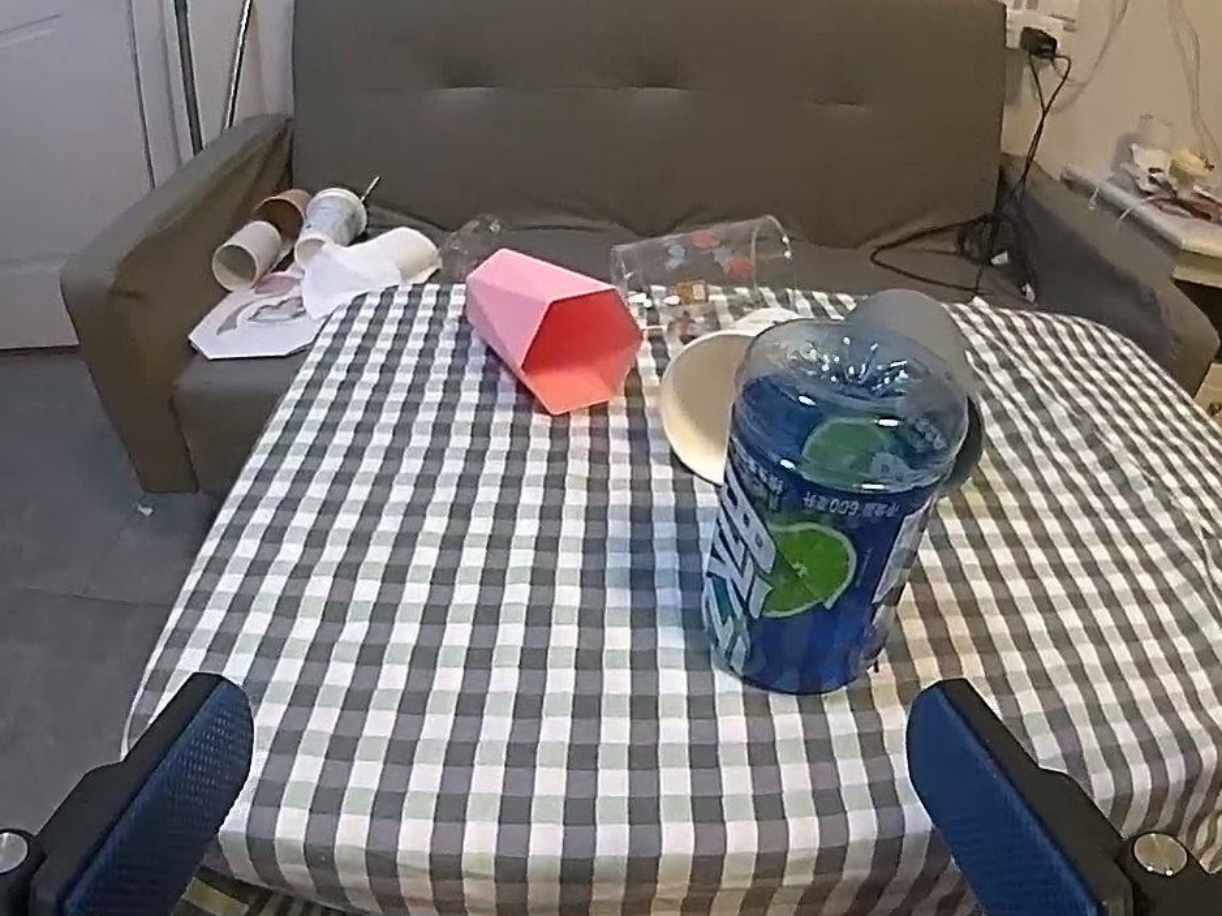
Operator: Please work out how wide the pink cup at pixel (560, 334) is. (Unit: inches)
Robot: approximately 2.3in
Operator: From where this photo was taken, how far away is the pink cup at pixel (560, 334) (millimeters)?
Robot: approximately 377mm
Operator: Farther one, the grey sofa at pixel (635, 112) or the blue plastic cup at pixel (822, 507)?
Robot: the grey sofa
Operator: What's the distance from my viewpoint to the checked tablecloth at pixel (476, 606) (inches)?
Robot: approximately 11.3in
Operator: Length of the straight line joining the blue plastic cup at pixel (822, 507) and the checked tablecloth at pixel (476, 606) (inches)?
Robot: approximately 5.3in
